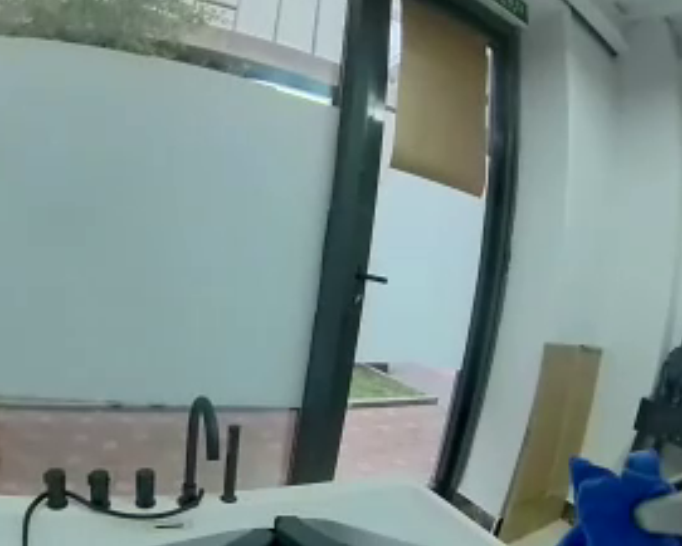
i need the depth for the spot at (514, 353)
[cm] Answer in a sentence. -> The range from the camera to the spot at (514, 353) is 160 centimetres.
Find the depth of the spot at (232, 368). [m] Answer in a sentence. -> The spot at (232, 368) has a depth from the camera of 1.13 metres.
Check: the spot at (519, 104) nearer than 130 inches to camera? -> yes
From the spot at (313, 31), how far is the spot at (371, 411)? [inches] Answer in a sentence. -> Going straight from the spot at (313, 31) to the spot at (371, 411) covers 56 inches.
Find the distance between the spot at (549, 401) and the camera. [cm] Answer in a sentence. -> Along the camera's viewing axis, the spot at (549, 401) is 149 centimetres out.
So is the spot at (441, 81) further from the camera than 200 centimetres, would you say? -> no
